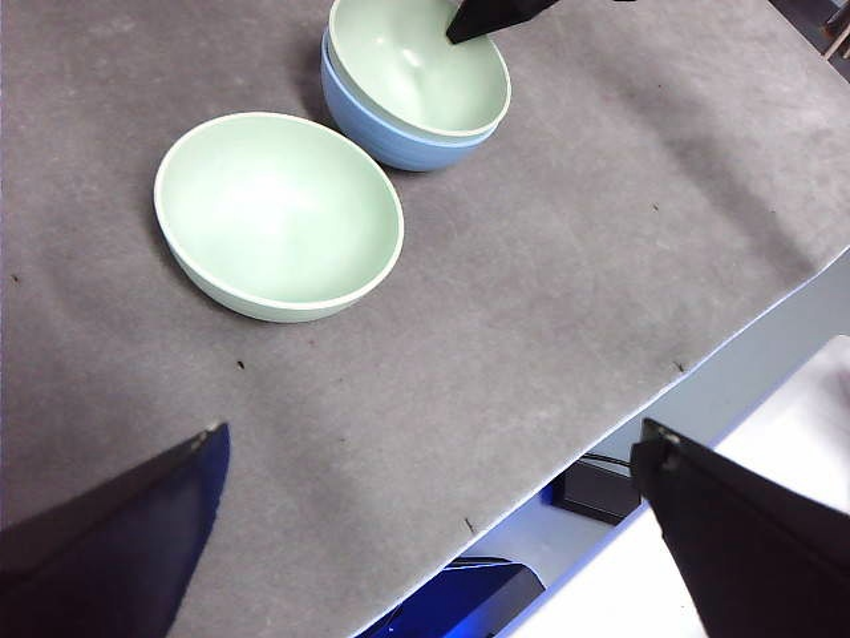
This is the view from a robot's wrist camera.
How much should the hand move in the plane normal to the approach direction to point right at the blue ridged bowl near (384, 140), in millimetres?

34 millimetres left, 43 millimetres up

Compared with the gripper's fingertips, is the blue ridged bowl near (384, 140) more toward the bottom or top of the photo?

top

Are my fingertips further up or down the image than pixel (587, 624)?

up

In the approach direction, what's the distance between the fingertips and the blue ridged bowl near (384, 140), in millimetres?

304 millimetres

